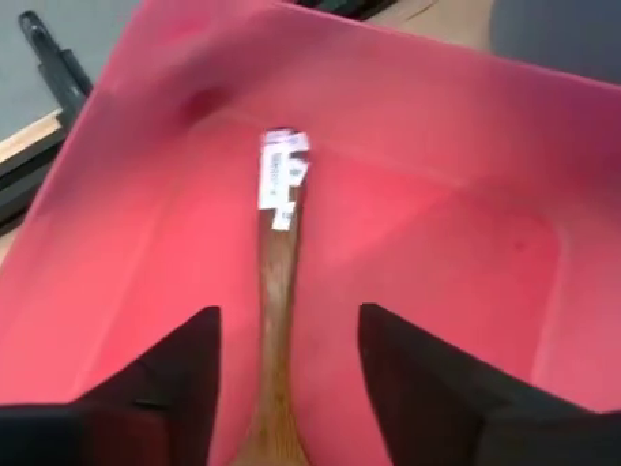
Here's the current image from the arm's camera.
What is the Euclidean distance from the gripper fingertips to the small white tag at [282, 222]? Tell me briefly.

0.084 metres.

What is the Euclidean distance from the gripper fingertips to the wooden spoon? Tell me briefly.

0.082 metres.

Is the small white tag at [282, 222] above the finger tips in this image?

Yes.

